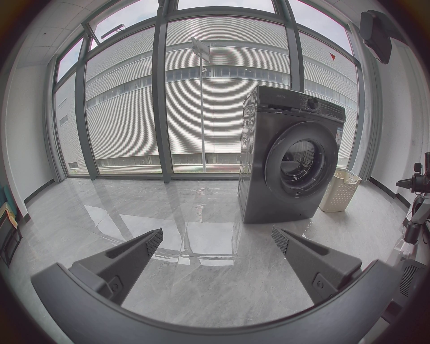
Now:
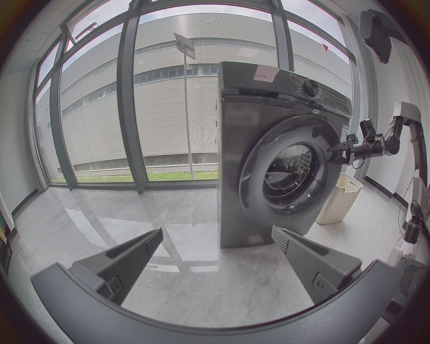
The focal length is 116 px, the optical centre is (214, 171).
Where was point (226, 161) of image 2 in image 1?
[257, 149]
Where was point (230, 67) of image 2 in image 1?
[263, 89]
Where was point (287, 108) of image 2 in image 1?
[296, 117]
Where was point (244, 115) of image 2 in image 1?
[270, 121]
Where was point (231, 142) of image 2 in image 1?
[261, 137]
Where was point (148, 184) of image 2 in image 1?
[174, 176]
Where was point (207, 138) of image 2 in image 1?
[229, 137]
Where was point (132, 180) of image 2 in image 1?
[159, 171]
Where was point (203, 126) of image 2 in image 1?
[227, 126]
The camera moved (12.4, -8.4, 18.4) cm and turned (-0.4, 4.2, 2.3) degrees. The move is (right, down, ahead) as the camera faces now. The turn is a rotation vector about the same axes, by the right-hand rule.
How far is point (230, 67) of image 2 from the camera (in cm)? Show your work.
Match in image 1: (263, 89)
Lens distortion: too large to triangulate
Depth by eye ~ 24.6 cm
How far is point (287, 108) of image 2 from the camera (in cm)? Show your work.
Match in image 1: (296, 117)
Lens distortion: too large to triangulate
Depth by eye ~ 29.0 cm
